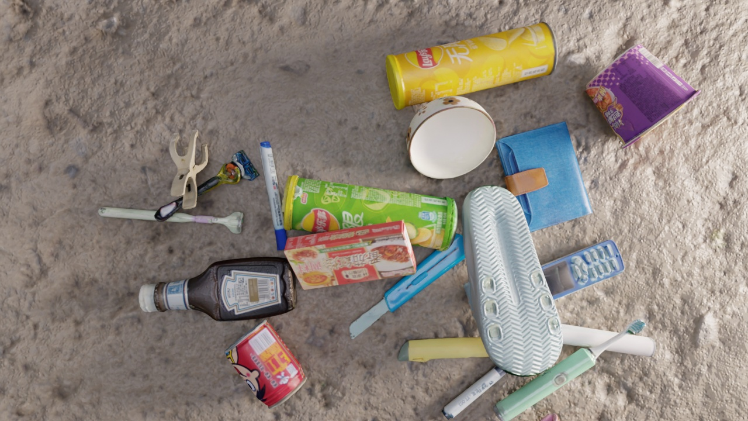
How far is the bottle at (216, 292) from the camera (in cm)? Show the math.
Opposite edges: (138, 296), (295, 285)
Actual size across the view ≈ 20.4 cm
Apparent size = √((295 - 138)² + (296 - 285)²) = 157 px
Focal length ≈ 540 px
Depth = focal length × actual size / apparent size = 540 × 20.4 / 157 = 70.2 cm
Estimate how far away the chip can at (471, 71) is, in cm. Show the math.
Opposite edges: (389, 83), (557, 47)
Actual size across the view ≈ 22.5 cm
Apparent size = √((557 - 389)² + (83 - 47)²) = 172 px
Depth = focal length × actual size / apparent size = 540 × 22.5 / 172 = 70.6 cm
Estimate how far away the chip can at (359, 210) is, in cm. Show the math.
Opposite edges: (283, 201), (457, 224)
Actual size across the view ≈ 22.6 cm
Apparent size = √((457 - 283)² + (224 - 201)²) = 176 px
Depth = focal length × actual size / apparent size = 540 × 22.6 / 176 = 69.3 cm
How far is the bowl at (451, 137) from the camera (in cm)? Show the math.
Opposite edges: (406, 136), (496, 136)
Actual size across the view ≈ 11.6 cm
Apparent size = 496 - 406 = 90 px
Depth = focal length × actual size / apparent size = 540 × 11.6 / 90 = 69.6 cm
